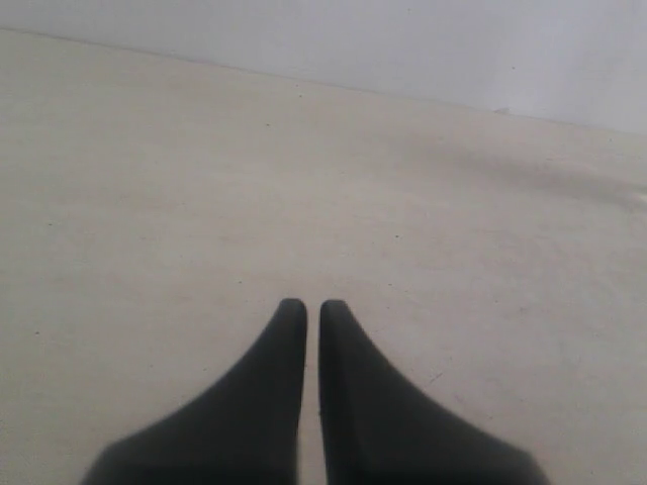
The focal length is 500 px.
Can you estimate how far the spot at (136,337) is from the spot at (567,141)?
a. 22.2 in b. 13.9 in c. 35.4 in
a
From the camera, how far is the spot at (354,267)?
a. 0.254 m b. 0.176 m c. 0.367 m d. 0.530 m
c
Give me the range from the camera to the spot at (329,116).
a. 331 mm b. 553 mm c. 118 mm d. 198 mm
b
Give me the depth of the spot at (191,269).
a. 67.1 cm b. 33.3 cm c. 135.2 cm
b
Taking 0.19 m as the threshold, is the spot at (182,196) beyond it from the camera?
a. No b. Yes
b
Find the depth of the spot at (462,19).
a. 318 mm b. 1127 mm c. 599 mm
c
